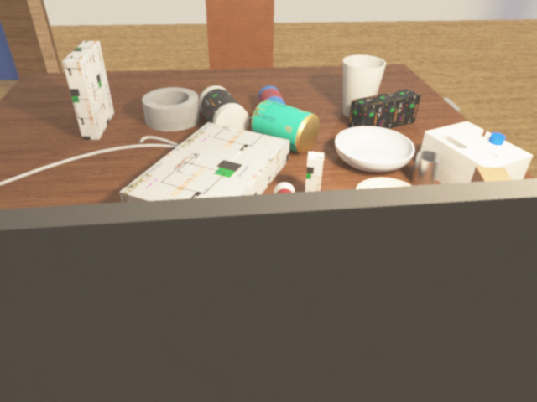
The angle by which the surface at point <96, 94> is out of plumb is 0°.
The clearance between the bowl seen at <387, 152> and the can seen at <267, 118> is 3.8 cm.
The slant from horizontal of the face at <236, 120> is 90°.
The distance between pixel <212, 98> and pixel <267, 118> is 13.1 cm.
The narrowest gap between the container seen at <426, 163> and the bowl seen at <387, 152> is 1.5 cm.
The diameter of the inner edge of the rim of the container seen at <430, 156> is 3.6 cm.
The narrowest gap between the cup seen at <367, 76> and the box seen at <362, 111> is 1.5 cm.
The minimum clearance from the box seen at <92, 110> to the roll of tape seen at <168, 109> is 7.3 cm.
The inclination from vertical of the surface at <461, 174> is 0°.
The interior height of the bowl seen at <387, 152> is 3.2 cm.
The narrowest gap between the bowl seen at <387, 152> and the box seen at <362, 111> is 2.8 cm.
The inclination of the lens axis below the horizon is 36°.
